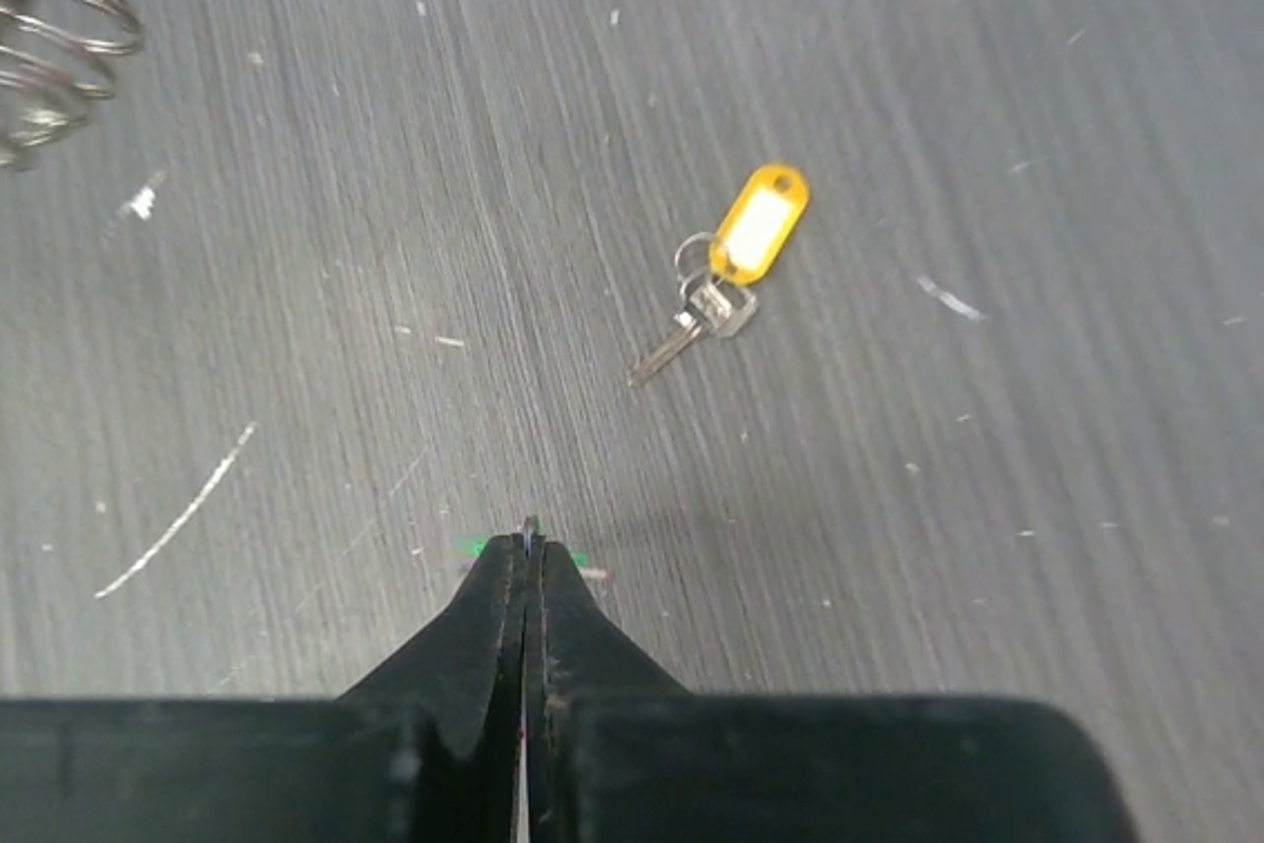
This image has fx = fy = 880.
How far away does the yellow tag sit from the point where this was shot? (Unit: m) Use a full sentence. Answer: In this image, the depth of the yellow tag is roughly 0.302 m.
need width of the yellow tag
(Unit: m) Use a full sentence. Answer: Measured across, the yellow tag comes to 0.022 m.
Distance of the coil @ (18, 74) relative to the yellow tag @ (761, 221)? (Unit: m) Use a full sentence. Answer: distance from the yellow tag @ (761, 221) to the coil @ (18, 74) is roughly 0.286 m
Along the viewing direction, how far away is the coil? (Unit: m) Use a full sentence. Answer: From the viewpoint of this photo, the coil is 0.332 m away.
